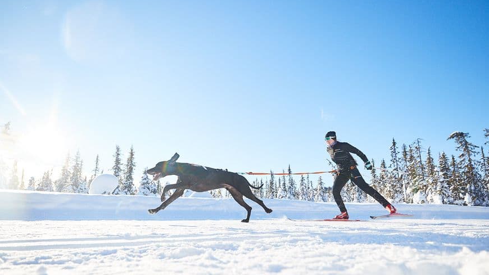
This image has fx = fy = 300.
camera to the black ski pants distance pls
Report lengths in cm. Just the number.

490

